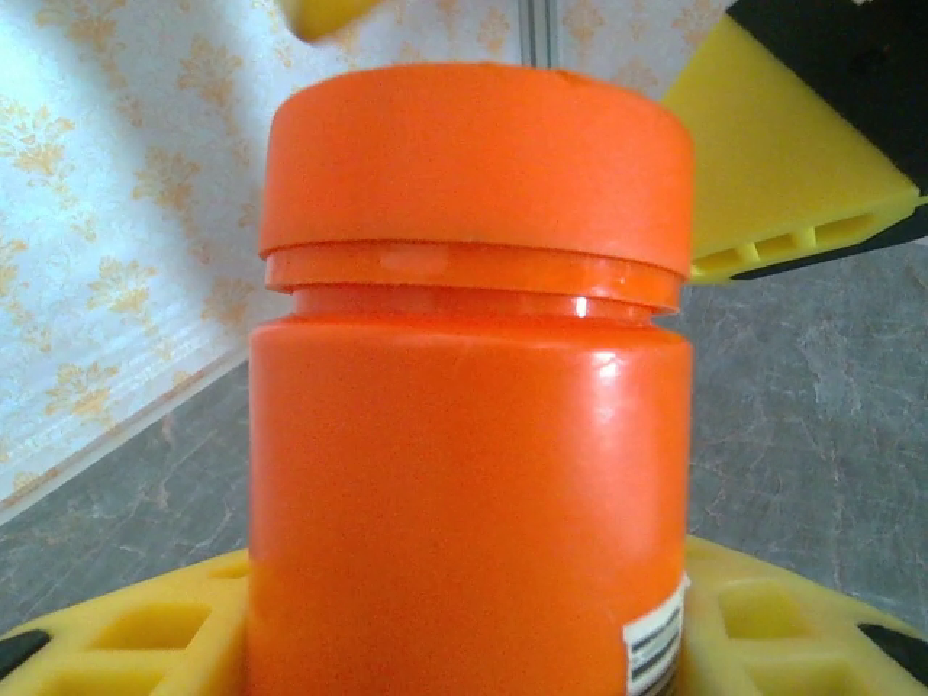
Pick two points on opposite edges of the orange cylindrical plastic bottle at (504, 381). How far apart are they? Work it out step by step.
Real size ≈ 4.7 cm
Edges: (251, 379), (689, 383)
Size in pixels = sqrt((689 - 251)^2 + (383 - 379)^2) = 438 px
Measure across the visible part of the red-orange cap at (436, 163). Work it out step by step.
Real size ≈ 4.5 cm
Edges: (269, 156), (690, 175)
Size in pixels = sqrt((690 - 269)^2 + (175 - 156)^2) = 421 px
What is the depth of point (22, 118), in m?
0.386
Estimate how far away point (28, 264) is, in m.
0.416
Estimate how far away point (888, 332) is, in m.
0.441
